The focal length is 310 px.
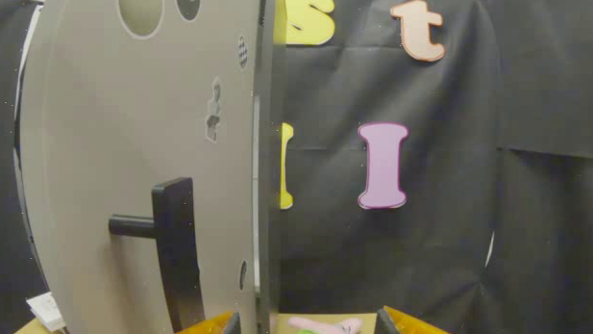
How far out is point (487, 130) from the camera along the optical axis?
0.964 meters

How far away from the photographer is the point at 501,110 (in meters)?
0.941

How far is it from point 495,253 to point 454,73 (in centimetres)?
75.0

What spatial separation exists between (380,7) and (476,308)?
52.22 inches

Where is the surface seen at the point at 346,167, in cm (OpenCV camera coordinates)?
(15.8, 0.2, 99.1)

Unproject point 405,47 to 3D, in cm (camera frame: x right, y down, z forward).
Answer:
(36.2, -47.3, 95.7)

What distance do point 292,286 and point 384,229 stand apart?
39.1 cm

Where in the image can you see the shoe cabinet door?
(135, 161)

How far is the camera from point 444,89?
96.4cm

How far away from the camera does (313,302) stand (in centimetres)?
102.3

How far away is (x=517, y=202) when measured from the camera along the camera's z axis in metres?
0.870

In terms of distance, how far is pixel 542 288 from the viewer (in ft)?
2.285

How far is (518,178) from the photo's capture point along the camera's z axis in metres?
0.873

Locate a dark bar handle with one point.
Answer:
(173, 252)

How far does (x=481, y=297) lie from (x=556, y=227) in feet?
1.491

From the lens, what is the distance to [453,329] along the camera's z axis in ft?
3.270
